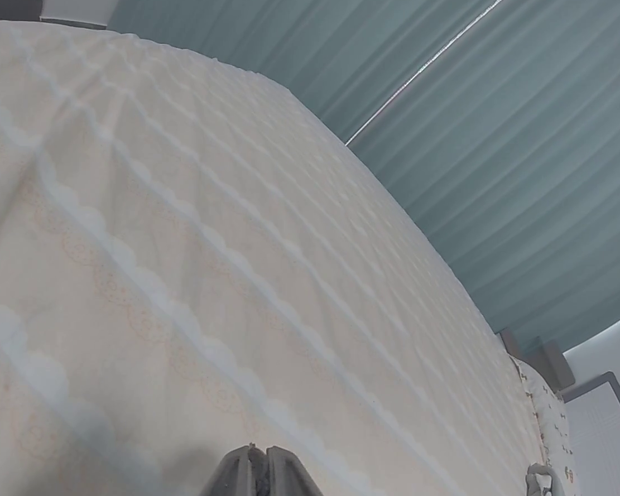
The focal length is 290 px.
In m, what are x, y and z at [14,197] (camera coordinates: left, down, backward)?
(0.165, -0.039, -0.115)

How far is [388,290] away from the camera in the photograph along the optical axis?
425 mm

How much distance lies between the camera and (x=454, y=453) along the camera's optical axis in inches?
11.46

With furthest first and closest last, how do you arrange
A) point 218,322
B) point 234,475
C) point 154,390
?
1. point 218,322
2. point 154,390
3. point 234,475

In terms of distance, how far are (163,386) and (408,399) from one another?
26.5 centimetres

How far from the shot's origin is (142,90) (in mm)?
302

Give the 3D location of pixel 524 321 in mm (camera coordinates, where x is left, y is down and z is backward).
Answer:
(-1269, 366, -1480)

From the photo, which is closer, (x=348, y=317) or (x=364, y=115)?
(x=348, y=317)

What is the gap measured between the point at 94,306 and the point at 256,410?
4.32 inches

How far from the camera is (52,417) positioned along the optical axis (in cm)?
7.4

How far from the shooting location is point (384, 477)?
0.612 feet

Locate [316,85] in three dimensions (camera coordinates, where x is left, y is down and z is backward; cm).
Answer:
(-5.0, -79.9, -137.0)

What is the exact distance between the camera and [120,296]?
0.134 m

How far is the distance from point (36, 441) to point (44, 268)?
86 millimetres

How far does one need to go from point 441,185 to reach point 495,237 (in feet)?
1.260

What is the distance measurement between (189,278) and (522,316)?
1.872 meters

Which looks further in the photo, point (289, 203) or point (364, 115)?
point (364, 115)

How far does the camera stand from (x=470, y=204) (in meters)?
1.368

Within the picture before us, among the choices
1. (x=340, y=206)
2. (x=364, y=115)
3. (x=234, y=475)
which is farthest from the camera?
(x=364, y=115)

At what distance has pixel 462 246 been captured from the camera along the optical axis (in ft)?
4.726

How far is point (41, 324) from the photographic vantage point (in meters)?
0.093

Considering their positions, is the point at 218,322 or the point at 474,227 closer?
the point at 218,322

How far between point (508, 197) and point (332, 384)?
149.3 cm
